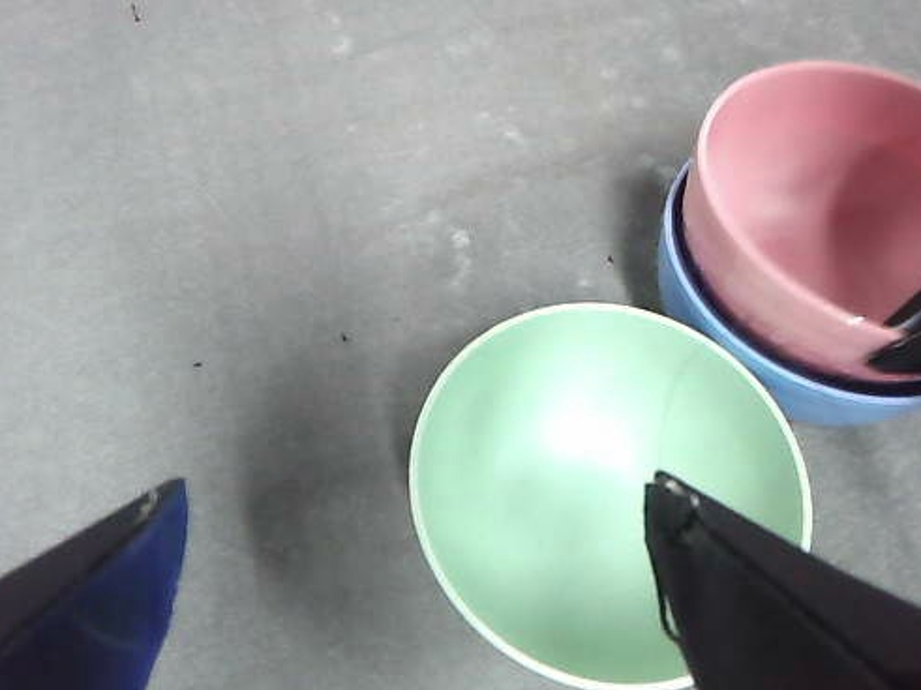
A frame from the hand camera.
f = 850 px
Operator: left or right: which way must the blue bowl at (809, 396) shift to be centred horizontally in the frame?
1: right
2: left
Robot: 2
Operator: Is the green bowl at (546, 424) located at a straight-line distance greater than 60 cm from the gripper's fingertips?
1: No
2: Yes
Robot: 1
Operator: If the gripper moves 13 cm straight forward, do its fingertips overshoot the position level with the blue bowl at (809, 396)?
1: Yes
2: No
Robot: 2
